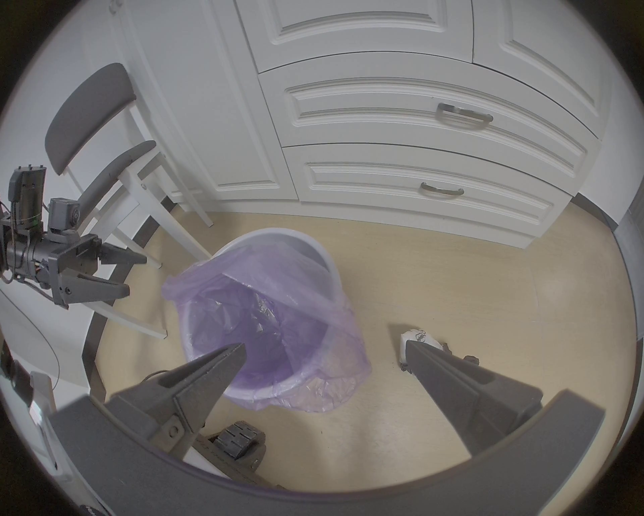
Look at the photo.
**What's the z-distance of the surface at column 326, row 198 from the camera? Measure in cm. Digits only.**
49.8

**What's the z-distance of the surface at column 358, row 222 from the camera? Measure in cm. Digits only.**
55.7

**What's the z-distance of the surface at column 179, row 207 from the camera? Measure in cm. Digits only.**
88.7

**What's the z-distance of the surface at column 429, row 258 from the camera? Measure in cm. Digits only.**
44.7

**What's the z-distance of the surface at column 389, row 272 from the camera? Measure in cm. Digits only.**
44.6

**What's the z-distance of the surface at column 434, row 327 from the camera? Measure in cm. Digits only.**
35.0

